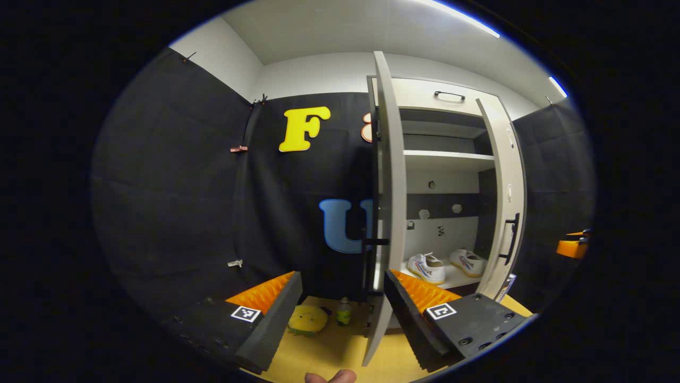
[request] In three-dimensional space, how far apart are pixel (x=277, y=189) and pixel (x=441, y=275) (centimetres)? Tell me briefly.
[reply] Somewhere around 84.1 cm.
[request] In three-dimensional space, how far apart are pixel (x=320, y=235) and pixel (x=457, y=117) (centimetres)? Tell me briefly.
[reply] Somewhere around 84.7 cm.
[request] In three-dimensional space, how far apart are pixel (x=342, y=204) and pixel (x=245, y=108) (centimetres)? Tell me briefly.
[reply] Somewhere around 91.5 cm.
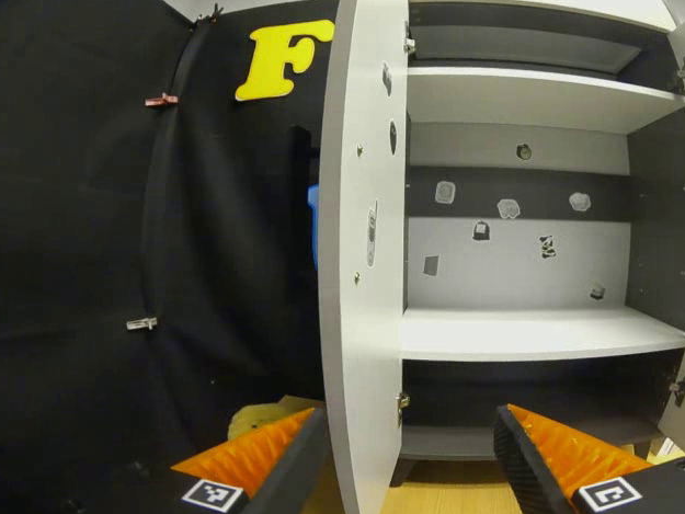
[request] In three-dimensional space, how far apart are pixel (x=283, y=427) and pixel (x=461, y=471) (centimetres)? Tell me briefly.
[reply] Somewhere around 58.9 cm.
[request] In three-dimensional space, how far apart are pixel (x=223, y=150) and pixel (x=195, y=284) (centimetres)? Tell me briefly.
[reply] Somewhere around 42.1 cm.
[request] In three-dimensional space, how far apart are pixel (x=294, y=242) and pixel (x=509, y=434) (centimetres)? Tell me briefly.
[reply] Somewhere around 81.5 cm.
